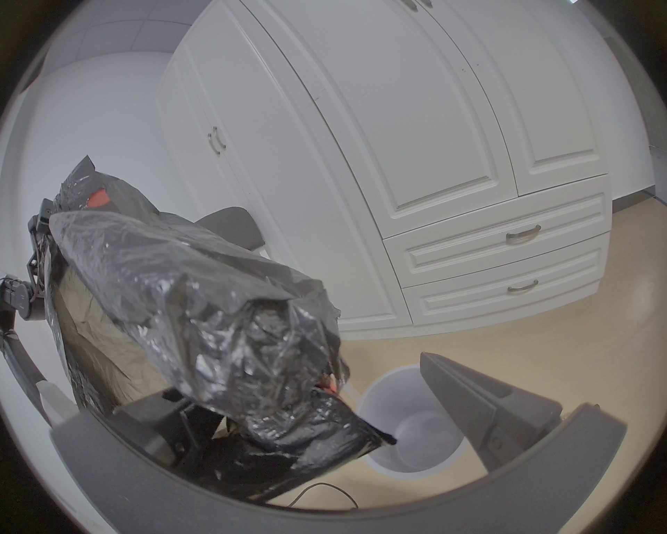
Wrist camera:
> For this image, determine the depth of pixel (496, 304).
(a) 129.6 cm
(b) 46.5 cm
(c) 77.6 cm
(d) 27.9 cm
(b) 46.5 cm
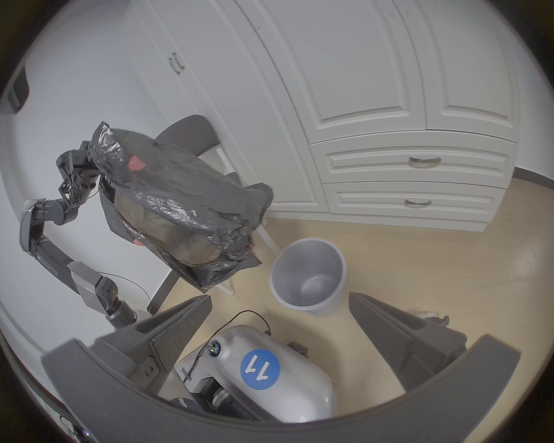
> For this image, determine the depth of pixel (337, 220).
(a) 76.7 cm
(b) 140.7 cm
(a) 76.7 cm
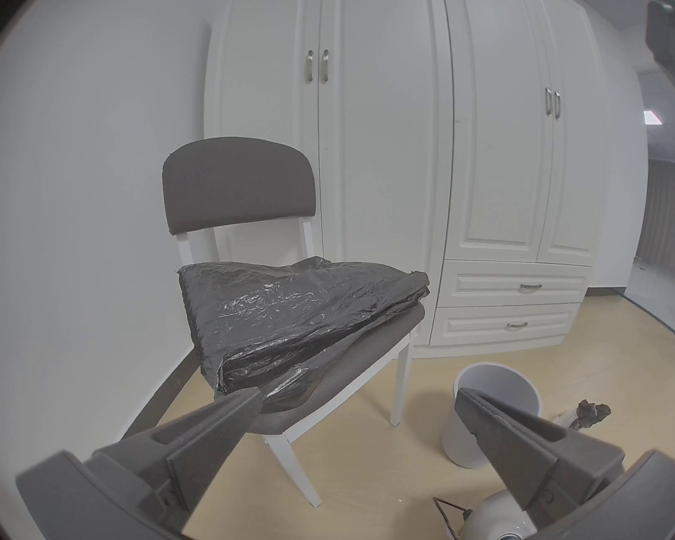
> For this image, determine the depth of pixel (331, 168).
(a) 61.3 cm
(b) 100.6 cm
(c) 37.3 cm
(a) 61.3 cm
